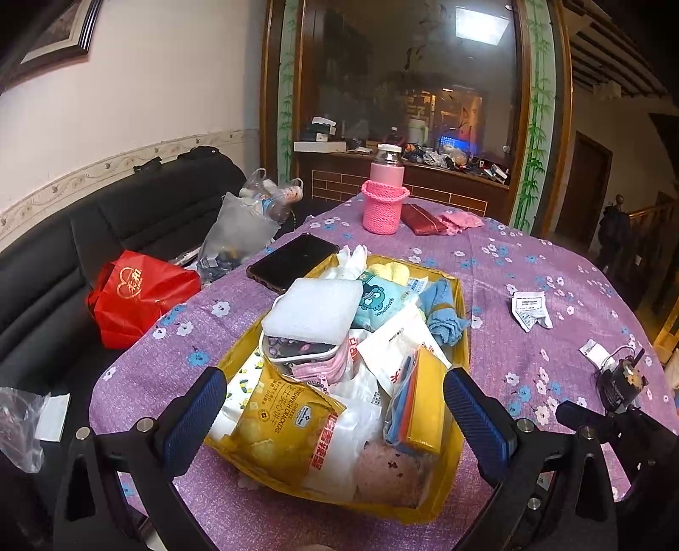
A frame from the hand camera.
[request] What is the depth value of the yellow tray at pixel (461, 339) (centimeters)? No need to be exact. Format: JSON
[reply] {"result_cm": 23}
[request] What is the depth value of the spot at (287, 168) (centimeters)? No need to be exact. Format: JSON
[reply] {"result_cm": 159}
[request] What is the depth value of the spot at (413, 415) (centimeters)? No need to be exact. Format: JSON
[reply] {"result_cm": 15}
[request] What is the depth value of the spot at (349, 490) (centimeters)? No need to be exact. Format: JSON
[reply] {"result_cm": 14}
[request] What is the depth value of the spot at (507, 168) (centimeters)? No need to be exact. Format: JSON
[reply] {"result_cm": 101}
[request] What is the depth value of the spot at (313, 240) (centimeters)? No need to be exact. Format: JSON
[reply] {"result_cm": 45}
